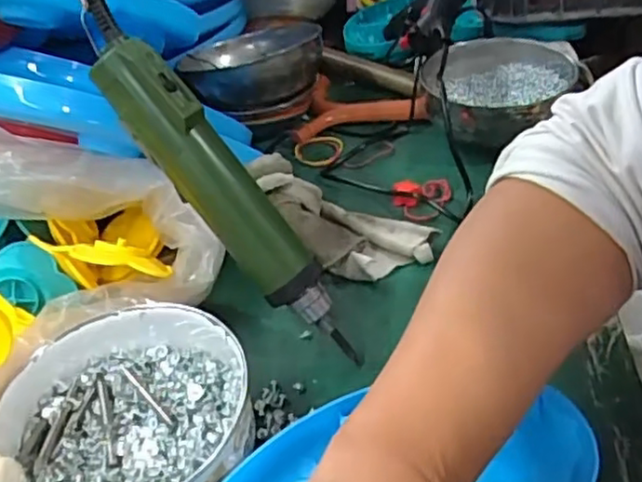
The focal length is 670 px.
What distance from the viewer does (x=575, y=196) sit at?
0.313 meters

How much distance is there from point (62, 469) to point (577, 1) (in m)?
0.617

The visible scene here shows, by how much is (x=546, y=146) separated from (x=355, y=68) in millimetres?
420

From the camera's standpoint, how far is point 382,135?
658 millimetres

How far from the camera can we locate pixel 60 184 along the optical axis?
0.453 m

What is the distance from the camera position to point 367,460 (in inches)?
10.17

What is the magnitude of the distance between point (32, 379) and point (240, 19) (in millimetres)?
454

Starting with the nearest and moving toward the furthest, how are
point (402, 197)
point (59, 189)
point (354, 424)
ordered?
point (354, 424) < point (59, 189) < point (402, 197)

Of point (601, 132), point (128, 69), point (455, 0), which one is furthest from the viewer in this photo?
point (455, 0)

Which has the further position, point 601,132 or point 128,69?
point 128,69

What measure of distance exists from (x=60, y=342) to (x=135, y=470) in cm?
9.1

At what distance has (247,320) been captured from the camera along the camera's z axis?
49.5 centimetres

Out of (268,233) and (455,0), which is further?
(455,0)

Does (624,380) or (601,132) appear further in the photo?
(624,380)

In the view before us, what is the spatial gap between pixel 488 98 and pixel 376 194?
0.534 ft

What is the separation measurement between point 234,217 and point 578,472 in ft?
0.777

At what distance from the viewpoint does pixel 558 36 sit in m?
0.687

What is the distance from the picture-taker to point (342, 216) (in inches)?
22.08

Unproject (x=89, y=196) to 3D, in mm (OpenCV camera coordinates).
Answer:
(-156, -30, 462)

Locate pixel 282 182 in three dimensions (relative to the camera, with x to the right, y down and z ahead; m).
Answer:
(-0.029, -0.045, 0.515)

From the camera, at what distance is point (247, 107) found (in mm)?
644

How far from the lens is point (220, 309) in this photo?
1.630 ft

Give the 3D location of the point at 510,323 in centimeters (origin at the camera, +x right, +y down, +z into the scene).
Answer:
(8.4, 3.6, 29.4)
